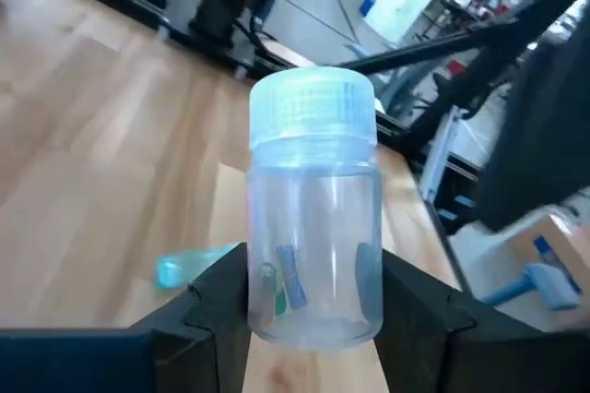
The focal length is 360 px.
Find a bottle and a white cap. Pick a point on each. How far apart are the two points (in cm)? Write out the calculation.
Bottle: at (313, 176), depth ~ 7.9 cm
White cap: at (313, 102), depth ~ 8.1 cm
Offset across the image ~ 1.7 cm
Depth offset = 8.1 - 7.9 = 0.2 cm
Straight-line distance = sqrt(offset across the image**2 + depth offset**2) = sqrt(1.7**2 + 0.2**2) = 1.7 cm
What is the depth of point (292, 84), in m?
0.083
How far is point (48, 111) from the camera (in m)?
0.282
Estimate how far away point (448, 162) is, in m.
0.639
